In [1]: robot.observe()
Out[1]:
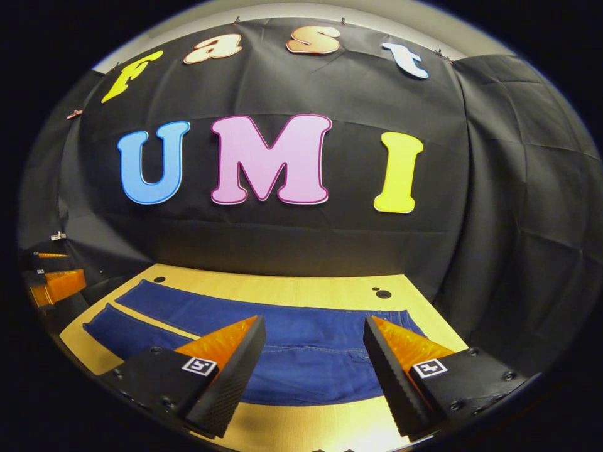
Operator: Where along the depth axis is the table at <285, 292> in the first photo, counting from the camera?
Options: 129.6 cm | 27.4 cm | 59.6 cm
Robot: 59.6 cm
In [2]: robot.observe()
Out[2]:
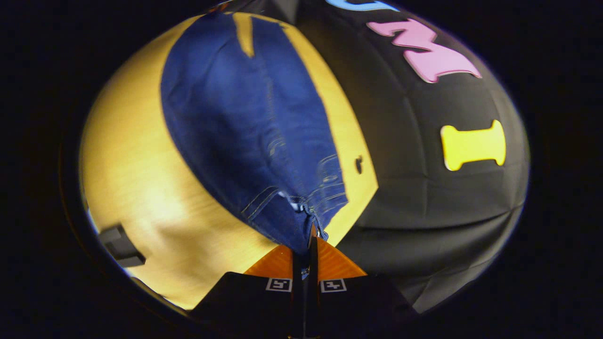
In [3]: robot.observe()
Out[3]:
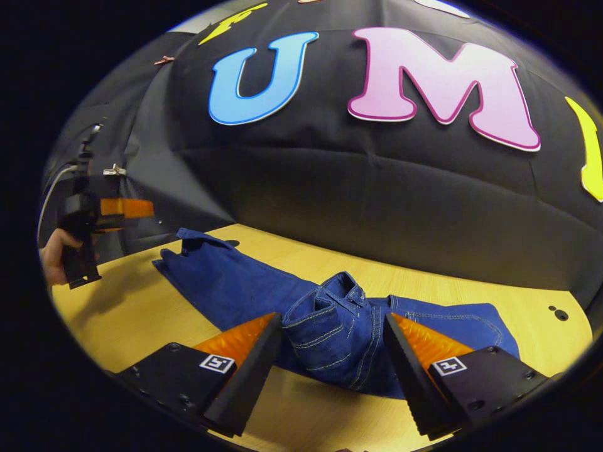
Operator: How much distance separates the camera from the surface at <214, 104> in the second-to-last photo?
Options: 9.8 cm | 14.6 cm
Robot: 14.6 cm
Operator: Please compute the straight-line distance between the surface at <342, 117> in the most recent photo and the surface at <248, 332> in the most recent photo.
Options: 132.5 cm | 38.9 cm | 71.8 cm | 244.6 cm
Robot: 38.9 cm
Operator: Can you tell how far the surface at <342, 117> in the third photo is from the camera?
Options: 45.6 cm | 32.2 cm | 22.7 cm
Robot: 32.2 cm
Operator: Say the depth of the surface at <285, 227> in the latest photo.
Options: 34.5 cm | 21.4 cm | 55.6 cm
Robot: 55.6 cm
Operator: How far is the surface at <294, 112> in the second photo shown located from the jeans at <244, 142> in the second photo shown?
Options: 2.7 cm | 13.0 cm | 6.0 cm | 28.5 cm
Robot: 13.0 cm
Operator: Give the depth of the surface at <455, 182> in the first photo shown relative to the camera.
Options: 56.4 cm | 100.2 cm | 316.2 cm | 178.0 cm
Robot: 56.4 cm
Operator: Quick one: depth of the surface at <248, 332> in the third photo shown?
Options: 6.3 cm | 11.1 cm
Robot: 11.1 cm
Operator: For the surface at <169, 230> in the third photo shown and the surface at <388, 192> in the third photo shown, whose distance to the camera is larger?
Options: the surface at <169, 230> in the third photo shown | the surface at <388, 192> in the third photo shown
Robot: the surface at <169, 230> in the third photo shown
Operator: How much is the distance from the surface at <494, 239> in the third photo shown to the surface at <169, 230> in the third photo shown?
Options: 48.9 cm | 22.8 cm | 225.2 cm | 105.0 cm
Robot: 105.0 cm
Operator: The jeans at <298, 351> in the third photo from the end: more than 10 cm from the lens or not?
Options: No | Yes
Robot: Yes
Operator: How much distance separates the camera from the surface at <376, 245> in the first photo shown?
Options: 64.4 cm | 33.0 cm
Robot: 64.4 cm
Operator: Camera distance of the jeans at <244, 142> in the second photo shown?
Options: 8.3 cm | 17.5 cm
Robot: 17.5 cm
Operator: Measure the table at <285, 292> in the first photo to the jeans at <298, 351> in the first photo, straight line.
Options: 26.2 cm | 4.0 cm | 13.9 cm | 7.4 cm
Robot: 26.2 cm
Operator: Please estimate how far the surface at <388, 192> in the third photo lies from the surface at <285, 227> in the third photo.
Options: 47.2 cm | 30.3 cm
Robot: 30.3 cm
